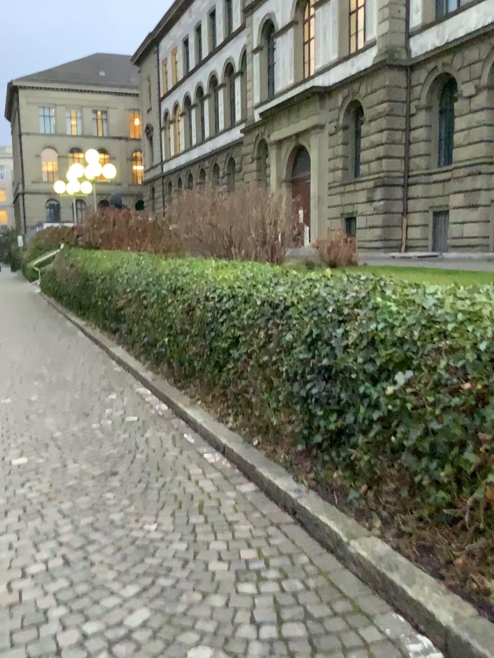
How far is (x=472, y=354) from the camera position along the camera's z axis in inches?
111

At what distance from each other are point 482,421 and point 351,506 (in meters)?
0.95

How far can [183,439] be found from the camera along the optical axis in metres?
4.84

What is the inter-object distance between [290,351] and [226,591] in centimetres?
189

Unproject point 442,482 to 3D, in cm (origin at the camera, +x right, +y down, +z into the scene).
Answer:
(86, 67, 281)

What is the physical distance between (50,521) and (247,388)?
1.91 meters

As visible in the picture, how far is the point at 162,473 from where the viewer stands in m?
4.13

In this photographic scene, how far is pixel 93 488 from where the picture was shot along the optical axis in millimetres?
3875

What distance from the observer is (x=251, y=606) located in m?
2.57

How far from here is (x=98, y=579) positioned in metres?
2.80

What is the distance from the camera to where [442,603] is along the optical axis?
2.44 metres

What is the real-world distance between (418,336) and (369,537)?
987 millimetres

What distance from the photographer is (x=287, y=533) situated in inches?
127

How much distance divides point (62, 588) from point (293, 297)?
2560 millimetres

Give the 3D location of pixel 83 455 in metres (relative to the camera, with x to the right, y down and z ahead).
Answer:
(-1.15, 0.89, 4.50)

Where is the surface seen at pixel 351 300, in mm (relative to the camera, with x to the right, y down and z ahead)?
(651, -179, 4018)

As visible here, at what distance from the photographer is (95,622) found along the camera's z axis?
2.48 meters

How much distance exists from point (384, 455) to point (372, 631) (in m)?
1.07
